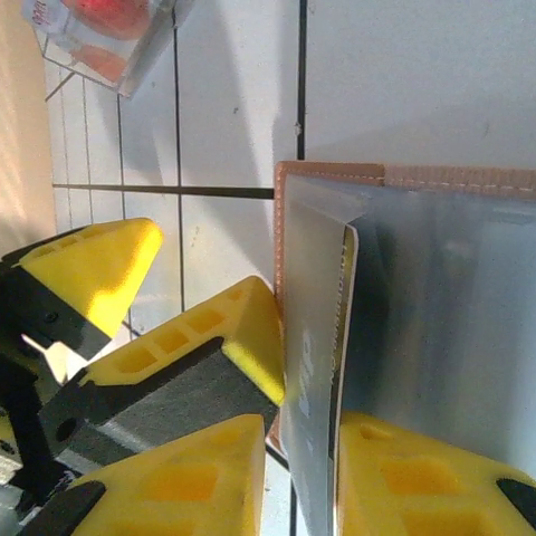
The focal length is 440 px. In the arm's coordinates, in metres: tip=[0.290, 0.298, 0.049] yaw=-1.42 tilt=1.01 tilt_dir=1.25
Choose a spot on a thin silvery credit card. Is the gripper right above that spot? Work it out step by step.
Thin silvery credit card: pixel (321, 335)
Spot straight below the gripper: (382, 407)
Gap right in the image ≈ -0.006 m
Gap up in the image ≈ 0.018 m
Image right, in the arm's axes = (cos(yaw), sin(yaw)) = (cos(-1.42), sin(-1.42)) = (0.150, -0.989)
Image up, in the arm's axes = (-sin(yaw), cos(yaw)) = (0.989, 0.150)
Move = gap right × image right + gap up × image up = -0.006 × (0.150, -0.989) + 0.018 × (0.989, 0.150) = (0.017, 0.009) m
Goal = tip + move = (0.290, 0.298) + (0.017, 0.009) = (0.307, 0.307) m
Length of the move = √(0.017² + 0.009²) = 0.019 m
Lined up (within 0.02 m)? 0.019 < 0.02, so yes
